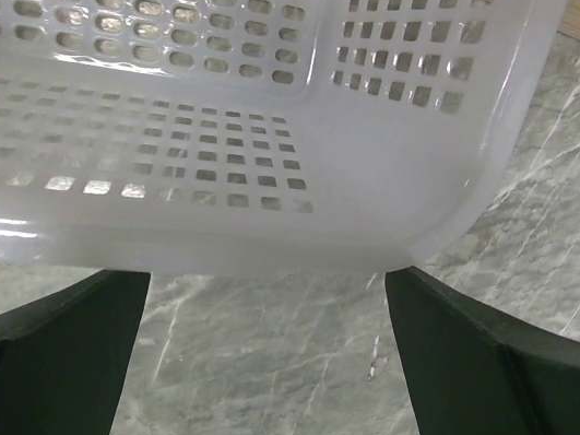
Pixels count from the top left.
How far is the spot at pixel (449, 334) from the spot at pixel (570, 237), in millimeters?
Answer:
236 millimeters.
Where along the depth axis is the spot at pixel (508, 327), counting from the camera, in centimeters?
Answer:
8.6 centimeters.
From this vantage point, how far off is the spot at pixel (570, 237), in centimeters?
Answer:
27.7 centimeters.
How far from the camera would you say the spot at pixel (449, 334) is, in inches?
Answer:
3.7 inches.
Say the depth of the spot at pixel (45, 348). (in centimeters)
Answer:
8.5 centimeters.
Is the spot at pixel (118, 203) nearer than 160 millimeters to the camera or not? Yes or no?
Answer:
Yes.
